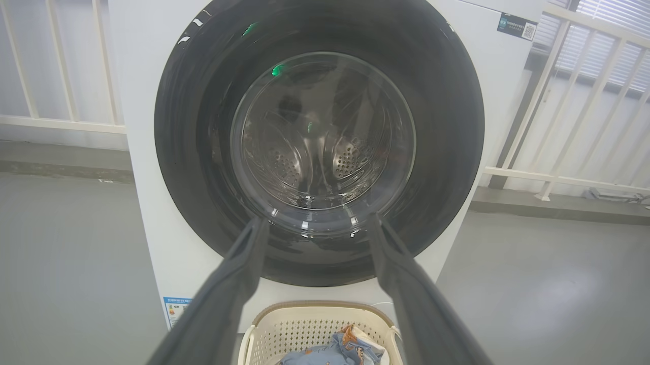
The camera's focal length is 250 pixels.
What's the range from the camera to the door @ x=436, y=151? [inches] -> About 15.0 in.
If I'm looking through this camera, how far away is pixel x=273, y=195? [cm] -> About 44.5 cm.
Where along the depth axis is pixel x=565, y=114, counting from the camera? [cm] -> About 124.6 cm.
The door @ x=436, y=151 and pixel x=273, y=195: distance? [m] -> About 0.277 m.
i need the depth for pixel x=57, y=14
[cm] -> About 87.0 cm.
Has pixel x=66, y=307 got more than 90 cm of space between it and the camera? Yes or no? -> No.
